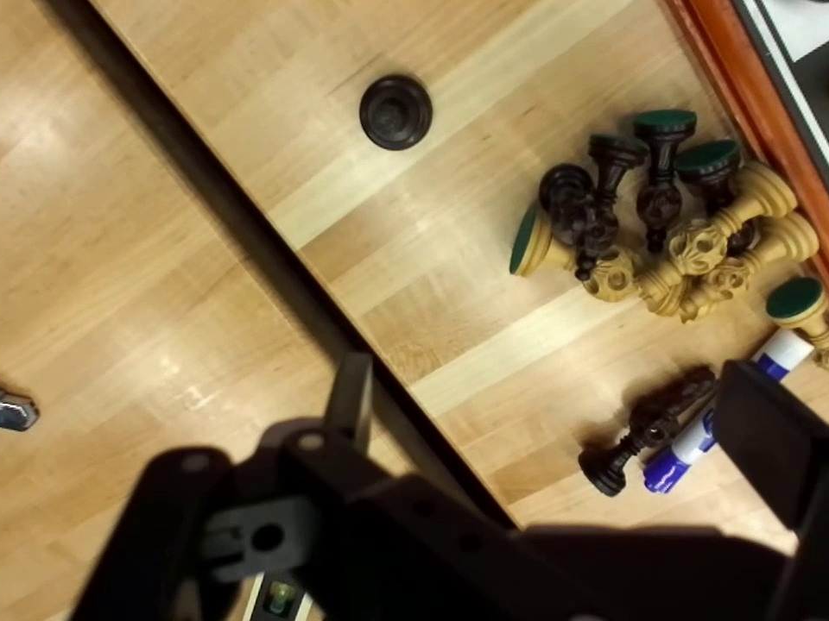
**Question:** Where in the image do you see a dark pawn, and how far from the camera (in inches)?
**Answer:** x=395, y=113, 12.3 inches

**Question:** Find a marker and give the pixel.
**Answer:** x=689, y=444

